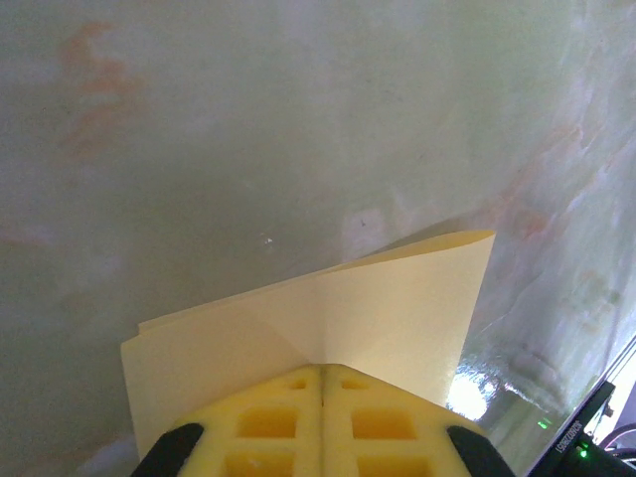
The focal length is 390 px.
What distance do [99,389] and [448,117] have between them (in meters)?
0.09

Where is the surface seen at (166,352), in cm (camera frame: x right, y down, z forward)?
(-2.6, 1.9, 6.5)

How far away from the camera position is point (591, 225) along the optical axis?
7.46 inches

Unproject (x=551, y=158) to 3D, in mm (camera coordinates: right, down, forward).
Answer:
(80, -27, 134)

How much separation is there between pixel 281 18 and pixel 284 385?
0.07 metres

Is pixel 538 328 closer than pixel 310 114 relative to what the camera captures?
No

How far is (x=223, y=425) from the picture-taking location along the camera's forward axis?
0.211 ft

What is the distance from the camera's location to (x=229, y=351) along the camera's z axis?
0.243 feet

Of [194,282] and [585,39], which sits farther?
[585,39]

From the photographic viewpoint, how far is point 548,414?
28.4cm

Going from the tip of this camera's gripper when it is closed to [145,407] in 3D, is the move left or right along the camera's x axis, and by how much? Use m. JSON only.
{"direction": "left", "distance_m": 0.031}

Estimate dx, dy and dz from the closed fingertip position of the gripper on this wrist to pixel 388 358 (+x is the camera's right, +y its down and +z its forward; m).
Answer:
(0.019, 0.004, 0.015)

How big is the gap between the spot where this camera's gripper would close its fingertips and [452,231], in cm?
5.1

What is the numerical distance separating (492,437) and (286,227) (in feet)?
0.67

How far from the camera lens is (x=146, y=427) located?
0.07 meters

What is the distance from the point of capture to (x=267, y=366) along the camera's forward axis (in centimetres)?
8.2

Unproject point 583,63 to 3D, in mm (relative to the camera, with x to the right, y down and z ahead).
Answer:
(85, -56, 124)

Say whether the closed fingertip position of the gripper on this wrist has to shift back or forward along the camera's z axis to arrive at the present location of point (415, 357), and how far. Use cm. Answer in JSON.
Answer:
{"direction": "forward", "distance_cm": 2.6}

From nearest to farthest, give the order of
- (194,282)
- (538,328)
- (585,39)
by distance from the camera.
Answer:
(194,282)
(585,39)
(538,328)

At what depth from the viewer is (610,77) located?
0.461ft

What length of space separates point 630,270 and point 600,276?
77 mm

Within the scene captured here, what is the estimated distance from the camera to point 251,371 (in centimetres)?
8.0

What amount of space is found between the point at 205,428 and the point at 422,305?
0.227ft

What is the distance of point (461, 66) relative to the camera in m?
0.09

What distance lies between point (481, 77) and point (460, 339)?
8.6 cm

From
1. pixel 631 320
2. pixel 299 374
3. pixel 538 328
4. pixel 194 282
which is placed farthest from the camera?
pixel 631 320
